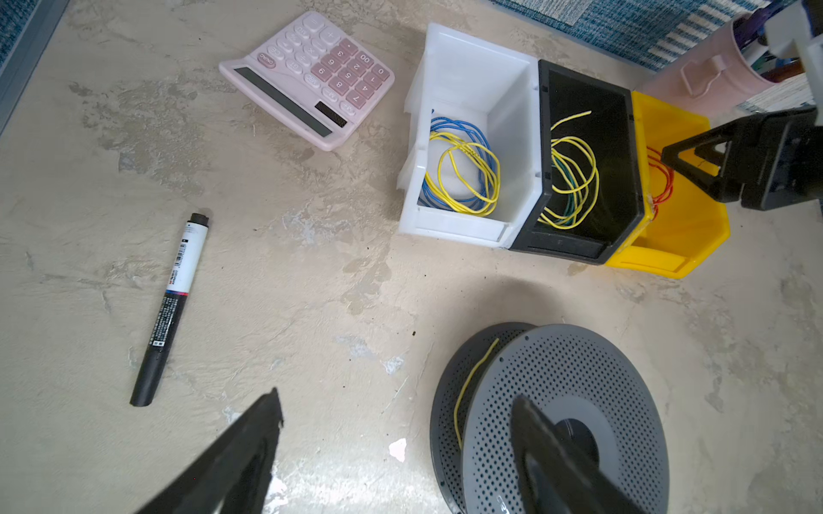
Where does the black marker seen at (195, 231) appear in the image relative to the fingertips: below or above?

Above

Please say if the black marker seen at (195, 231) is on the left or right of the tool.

Left

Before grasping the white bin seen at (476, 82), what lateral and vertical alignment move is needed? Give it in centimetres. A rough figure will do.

Right: 9 centimetres / up: 10 centimetres

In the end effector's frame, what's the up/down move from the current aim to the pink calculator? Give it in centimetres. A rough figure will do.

Up: 10 centimetres

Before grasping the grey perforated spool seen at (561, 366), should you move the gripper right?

Yes

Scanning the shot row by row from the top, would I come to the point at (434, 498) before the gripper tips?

No

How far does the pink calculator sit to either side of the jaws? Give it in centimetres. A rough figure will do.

Left: 8 centimetres

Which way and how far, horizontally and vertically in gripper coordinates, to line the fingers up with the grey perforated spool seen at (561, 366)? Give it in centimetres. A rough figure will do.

Right: 15 centimetres / down: 11 centimetres

